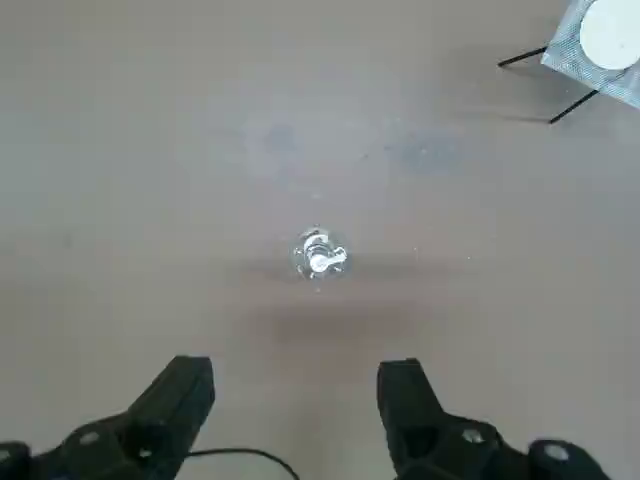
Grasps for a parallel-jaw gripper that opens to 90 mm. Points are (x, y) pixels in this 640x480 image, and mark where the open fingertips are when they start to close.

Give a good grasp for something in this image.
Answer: [[325, 246], [328, 275]]

